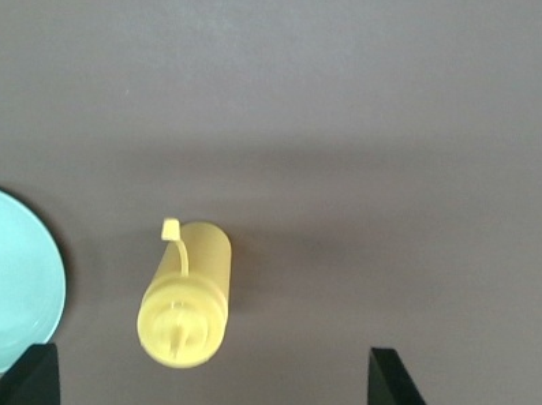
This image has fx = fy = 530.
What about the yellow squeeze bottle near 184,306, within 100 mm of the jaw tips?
no
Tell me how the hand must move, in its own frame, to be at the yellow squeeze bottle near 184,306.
34 mm left, then 57 mm down, then 192 mm forward
